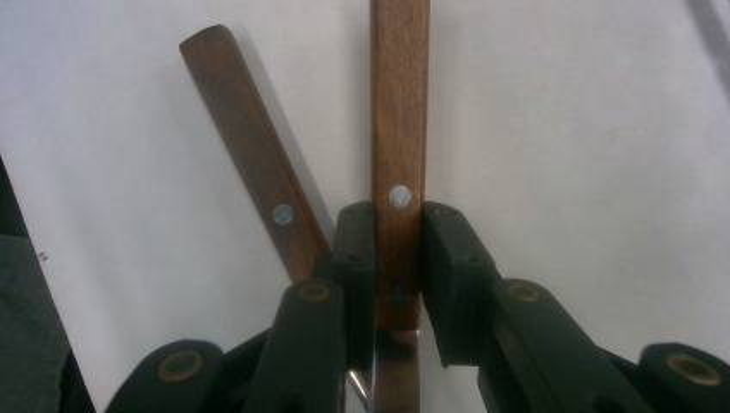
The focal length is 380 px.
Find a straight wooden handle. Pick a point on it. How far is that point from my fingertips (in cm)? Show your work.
Where the fingertips would meet: at (394, 228), depth ≈ 11.2 cm
Straight wooden handle: at (398, 155), depth ≈ 8.7 cm
Ahead = object depth - fingertip depth = 8.7 - 11.2 = -2.5 cm
Right of the fingertips ≈ -0.1 cm
Down from the fingertips ≈ -1.8 cm
Straight-line distance = √(ahead² + right² + down²) = √((-2.5)² + (-0.1)² + (-1.8)²) = 3.1 cm
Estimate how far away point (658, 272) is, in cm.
12.0
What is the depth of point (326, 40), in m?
0.123
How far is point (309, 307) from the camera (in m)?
0.065
